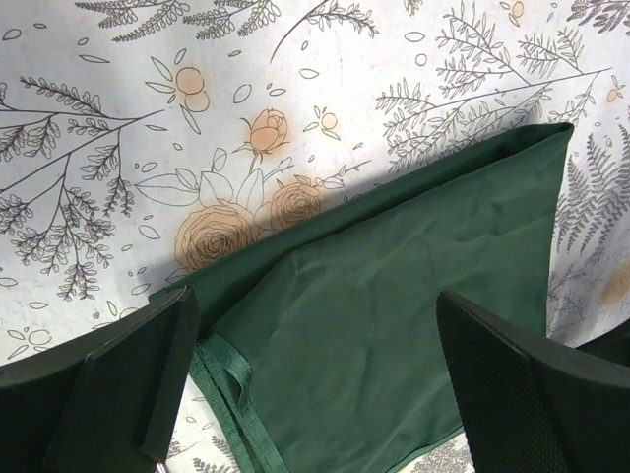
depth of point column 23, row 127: 15.0 centimetres
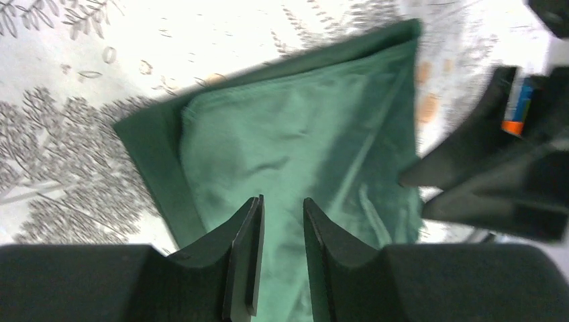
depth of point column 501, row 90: 21.6 centimetres
